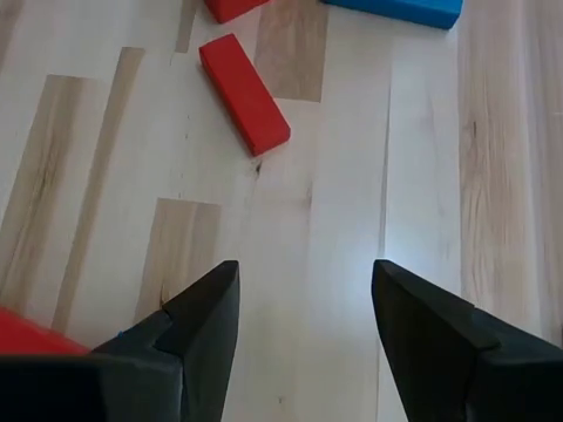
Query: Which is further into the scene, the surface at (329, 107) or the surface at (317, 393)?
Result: the surface at (329, 107)
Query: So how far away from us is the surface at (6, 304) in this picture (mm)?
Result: about 201 mm
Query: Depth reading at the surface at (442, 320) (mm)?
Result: about 70 mm
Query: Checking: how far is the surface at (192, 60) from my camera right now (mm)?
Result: about 245 mm
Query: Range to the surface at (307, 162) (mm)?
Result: about 229 mm
